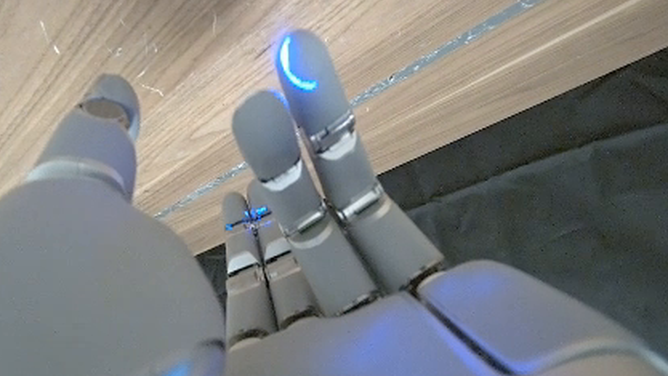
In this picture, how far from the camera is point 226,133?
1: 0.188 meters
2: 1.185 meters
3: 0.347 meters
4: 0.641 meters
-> 3: 0.347 meters
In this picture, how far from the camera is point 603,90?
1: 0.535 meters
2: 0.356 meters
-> 1: 0.535 meters
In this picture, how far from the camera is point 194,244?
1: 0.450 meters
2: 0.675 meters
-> 2: 0.675 meters
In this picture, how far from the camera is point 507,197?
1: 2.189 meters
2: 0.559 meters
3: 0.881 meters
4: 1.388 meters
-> 2: 0.559 meters
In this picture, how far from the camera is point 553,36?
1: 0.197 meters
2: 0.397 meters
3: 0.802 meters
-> 2: 0.397 meters
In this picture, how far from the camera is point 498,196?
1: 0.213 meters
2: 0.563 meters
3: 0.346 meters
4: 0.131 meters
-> 2: 0.563 meters
